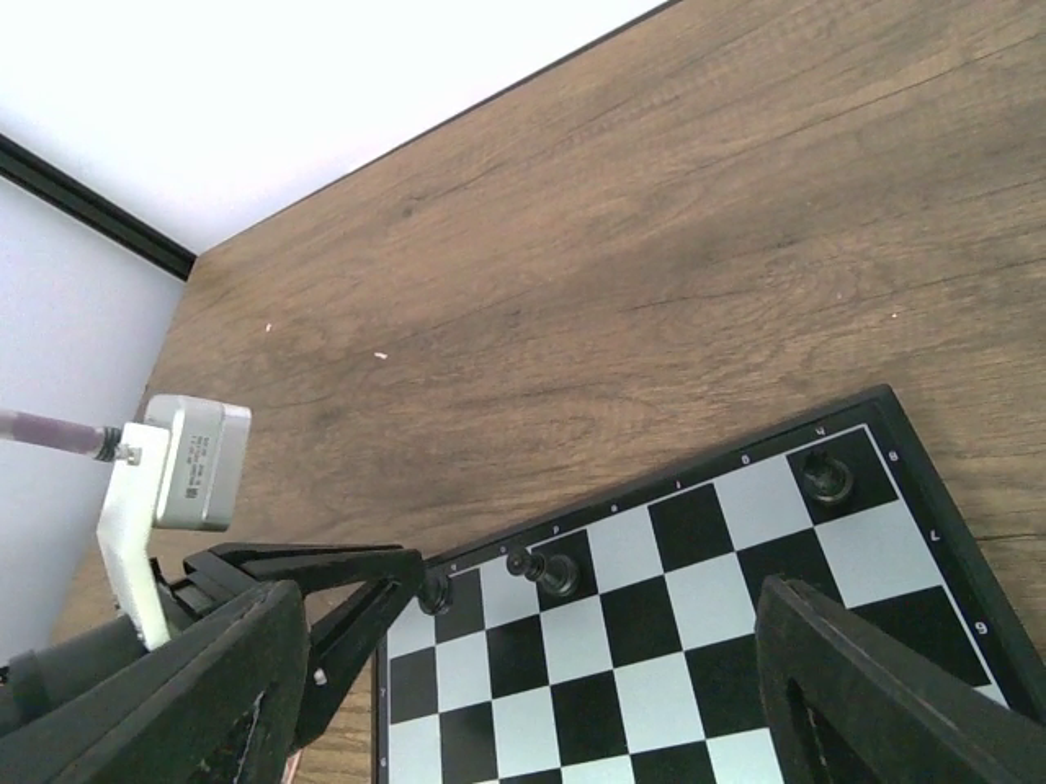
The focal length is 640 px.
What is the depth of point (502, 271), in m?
0.443
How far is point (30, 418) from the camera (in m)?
0.206
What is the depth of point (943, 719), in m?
0.058
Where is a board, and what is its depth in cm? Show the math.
Position in the image: (615, 681)
Edges: (374, 690), (975, 549)
Span in the image = √((975 − 374)² + (690 − 549)²) = 617 px
Real span ≈ 27.7 cm
Distance from the camera = focal length × real span ÷ span in the image = 640 × 27.7 ÷ 617 = 28.7 cm
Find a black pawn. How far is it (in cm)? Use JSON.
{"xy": [558, 575], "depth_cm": 28.7}
